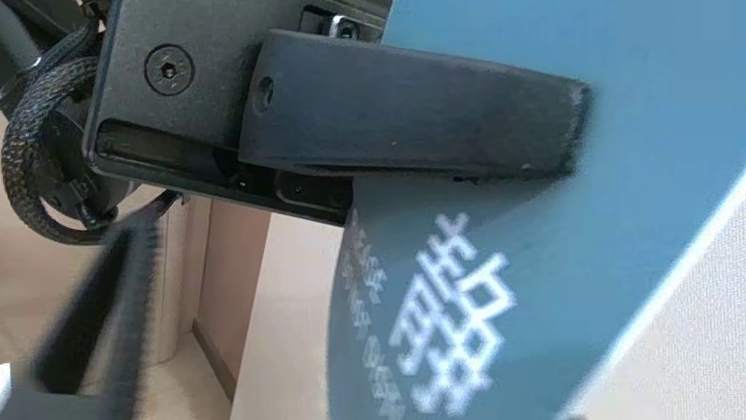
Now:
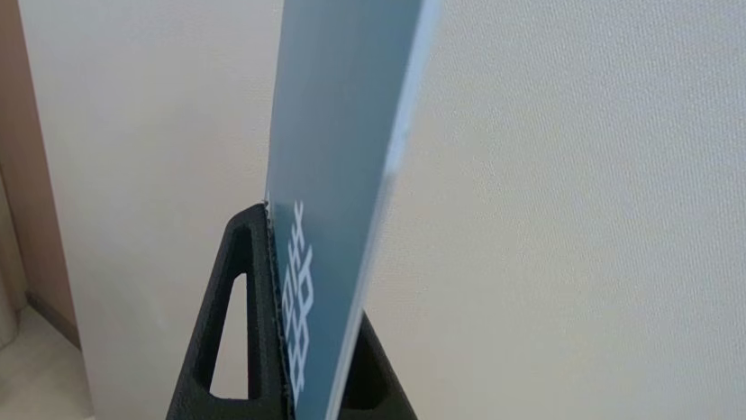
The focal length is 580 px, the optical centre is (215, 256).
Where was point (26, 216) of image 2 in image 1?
[220, 254]
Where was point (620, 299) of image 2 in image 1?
out of view
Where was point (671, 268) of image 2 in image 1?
out of view
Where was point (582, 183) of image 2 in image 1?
out of view
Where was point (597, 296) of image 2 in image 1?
out of view
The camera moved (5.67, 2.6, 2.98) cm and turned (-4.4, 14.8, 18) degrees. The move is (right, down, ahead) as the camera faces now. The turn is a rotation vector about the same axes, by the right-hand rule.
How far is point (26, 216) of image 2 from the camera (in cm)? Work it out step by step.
Match in image 1: (220, 254)
Lens distortion: small
With the camera's turn undone = (220, 254) rotated by (4.4, -14.8, -18) degrees = (61, 232)
Parallax in x = 61 - 26 = 35 px
Pixels from centre = 61 - 215 = -154 px
Depth = (focal length * move right - pixels from centre * move ahead) / parallax = (580 * 5.67 - (-154) * 2.98) / 35 = (3288.6 - (-458.92)) / 35 = 3747.52 / 35 = 107.1 cm
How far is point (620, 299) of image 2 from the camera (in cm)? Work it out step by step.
Match in image 1: out of view, so can't triangulate
Estimated depth: about 33.6 cm
